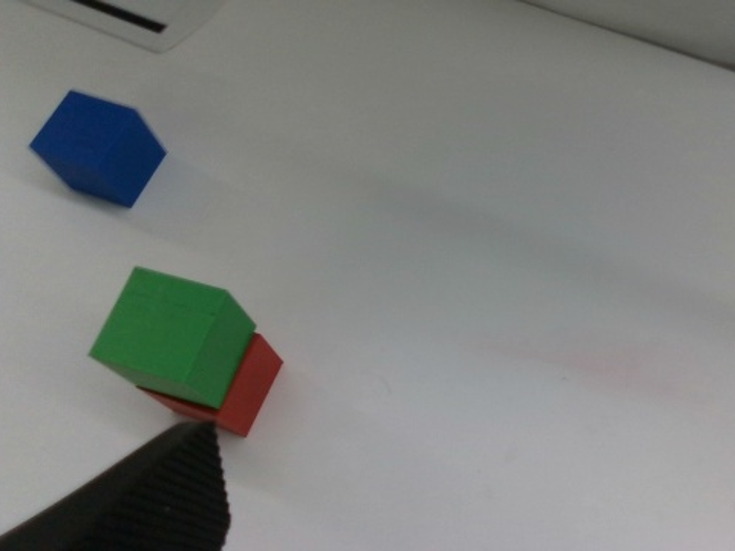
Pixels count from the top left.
<question>Teleop check — nudging the hand 9.7 cm forward, would it still be short of the green cube @ [172, 332]?
A. No B. Yes</question>
<answer>B</answer>
<question>Must the jaws be moved left so they line up with the green cube @ [172, 332]?
A. No B. Yes</question>
<answer>B</answer>
